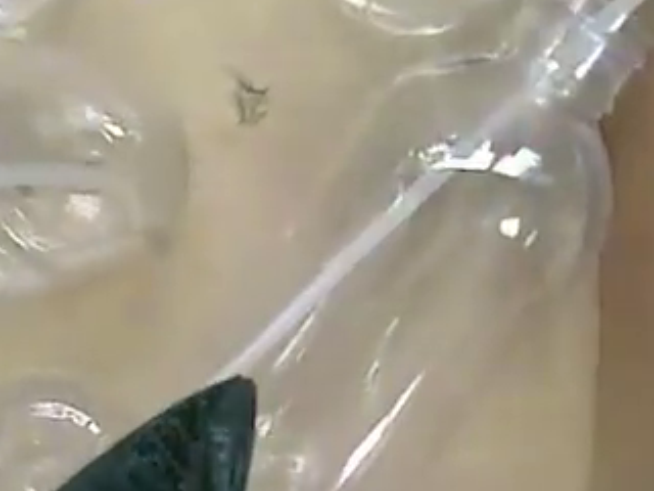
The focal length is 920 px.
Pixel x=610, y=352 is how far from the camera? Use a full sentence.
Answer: The estimated depth of pixel x=610, y=352 from the camera is 0.162 metres.
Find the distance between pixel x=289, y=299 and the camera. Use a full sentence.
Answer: In this image, the depth of pixel x=289, y=299 is roughly 0.174 metres.
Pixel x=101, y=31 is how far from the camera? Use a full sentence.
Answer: Pixel x=101, y=31 lies at roughly 0.174 metres from the camera.
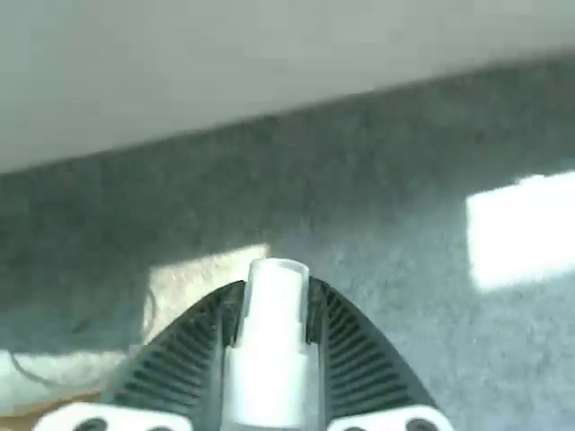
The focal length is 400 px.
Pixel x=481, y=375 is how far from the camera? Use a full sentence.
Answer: The estimated depth of pixel x=481, y=375 from the camera is 0.225 metres.
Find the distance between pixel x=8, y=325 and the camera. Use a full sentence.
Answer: In this image, the depth of pixel x=8, y=325 is roughly 0.257 metres.
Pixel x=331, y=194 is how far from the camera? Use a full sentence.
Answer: Pixel x=331, y=194 lies at roughly 0.275 metres from the camera.
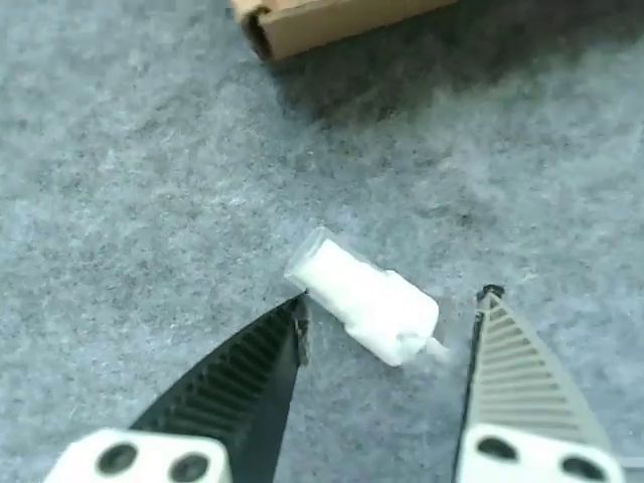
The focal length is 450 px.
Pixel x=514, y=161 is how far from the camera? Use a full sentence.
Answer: The estimated depth of pixel x=514, y=161 from the camera is 0.135 metres.
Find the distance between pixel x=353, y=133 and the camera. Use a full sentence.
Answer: In this image, the depth of pixel x=353, y=133 is roughly 0.133 metres.
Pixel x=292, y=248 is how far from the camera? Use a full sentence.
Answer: Pixel x=292, y=248 lies at roughly 0.139 metres from the camera.
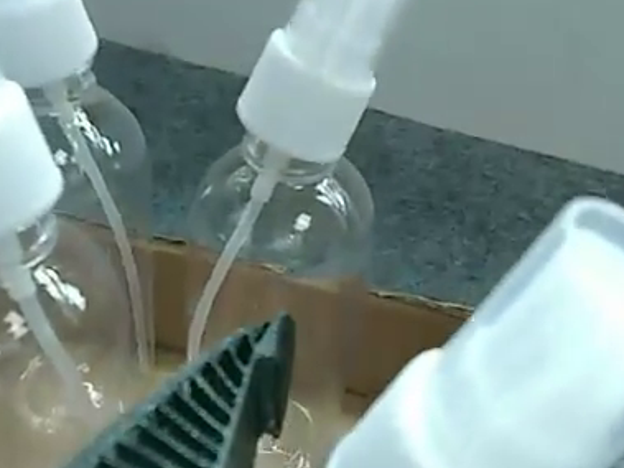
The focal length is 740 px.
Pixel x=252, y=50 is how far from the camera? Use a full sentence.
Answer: The estimated depth of pixel x=252, y=50 from the camera is 0.369 metres.
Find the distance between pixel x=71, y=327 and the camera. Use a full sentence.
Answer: In this image, the depth of pixel x=71, y=327 is roughly 0.134 metres.
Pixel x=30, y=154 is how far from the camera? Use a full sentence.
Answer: Pixel x=30, y=154 lies at roughly 0.112 metres from the camera.
